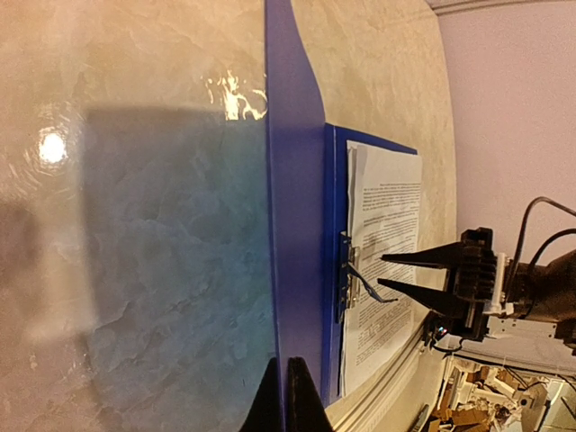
Taking the point at (312, 256) as the reference, the point at (463, 135) is farther away by 0.417 metres.
The point at (463, 135) and the point at (221, 25) sit about 0.718 metres from each other.
The point at (327, 363) lies at roughly 0.302 metres from the camera.
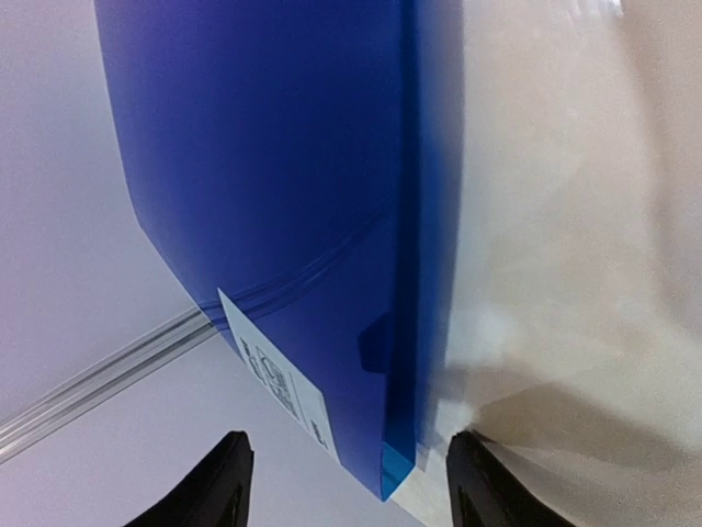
The point at (489, 470) and the point at (75, 217) sit about 0.384 metres from each other.
The point at (398, 183) lies at roughly 0.068 metres from the camera.
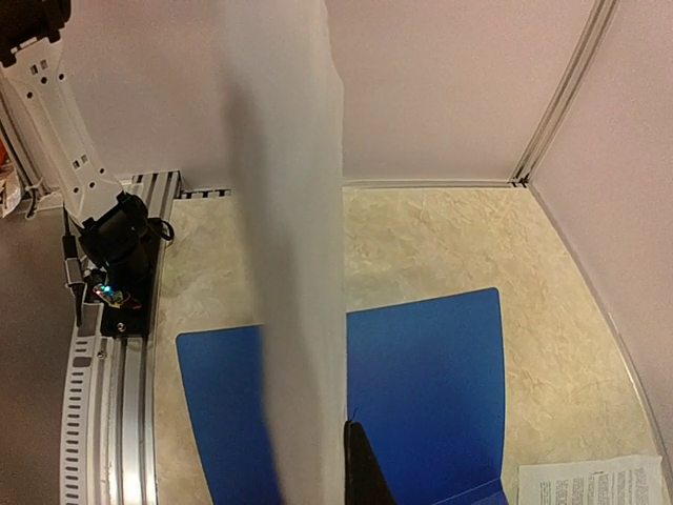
The point at (478, 163) and the point at (500, 388) sit about 0.521 metres from each other.
The point at (500, 388) lies at roughly 0.339 metres from the camera.
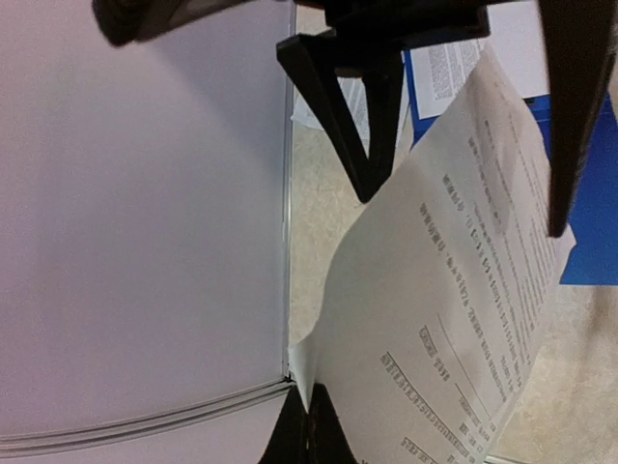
The point at (121, 180) and the point at (126, 223) sit about 0.079 metres from each other.
The point at (477, 400) lies at roughly 0.133 metres from the camera.
